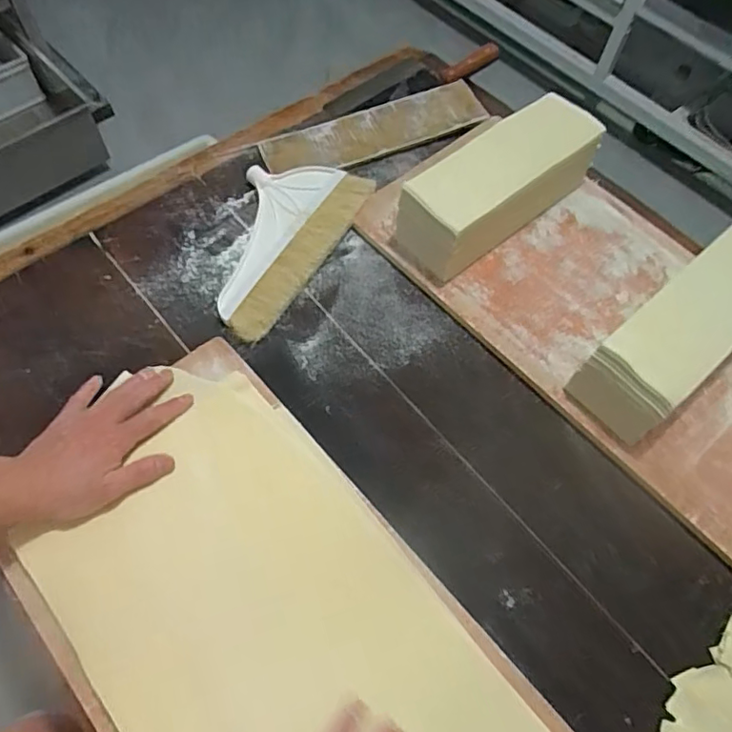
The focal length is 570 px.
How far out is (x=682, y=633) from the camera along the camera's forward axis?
21.69 inches

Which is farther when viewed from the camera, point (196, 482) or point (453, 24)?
point (453, 24)

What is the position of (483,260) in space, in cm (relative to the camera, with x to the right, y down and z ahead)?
(15.0, -13.5, 73.2)

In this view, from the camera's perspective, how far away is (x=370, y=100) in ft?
2.891

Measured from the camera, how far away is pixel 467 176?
668 mm

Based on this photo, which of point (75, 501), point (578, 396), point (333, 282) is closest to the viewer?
point (75, 501)

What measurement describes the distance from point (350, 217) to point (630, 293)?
0.371 meters

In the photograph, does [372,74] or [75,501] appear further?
[372,74]

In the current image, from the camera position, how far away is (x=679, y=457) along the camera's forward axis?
624 mm

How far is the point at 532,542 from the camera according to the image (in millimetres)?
576

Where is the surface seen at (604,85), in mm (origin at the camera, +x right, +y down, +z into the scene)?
(847, -996, 2032)

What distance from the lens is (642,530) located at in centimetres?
58.7

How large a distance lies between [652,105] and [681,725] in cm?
209.4

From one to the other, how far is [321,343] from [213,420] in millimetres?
155

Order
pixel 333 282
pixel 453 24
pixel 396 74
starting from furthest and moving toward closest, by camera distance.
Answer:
pixel 453 24
pixel 396 74
pixel 333 282

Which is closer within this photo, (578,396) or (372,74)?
(578,396)

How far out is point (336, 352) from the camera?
0.673 m

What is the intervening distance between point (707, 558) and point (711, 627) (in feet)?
0.212

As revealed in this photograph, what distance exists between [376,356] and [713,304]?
0.365 m

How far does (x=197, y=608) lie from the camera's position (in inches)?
22.53

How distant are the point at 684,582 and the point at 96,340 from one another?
0.682 metres

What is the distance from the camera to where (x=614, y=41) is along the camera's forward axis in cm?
188.2

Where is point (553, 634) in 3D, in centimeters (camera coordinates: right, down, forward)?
(17.6, 25.3, 54.0)
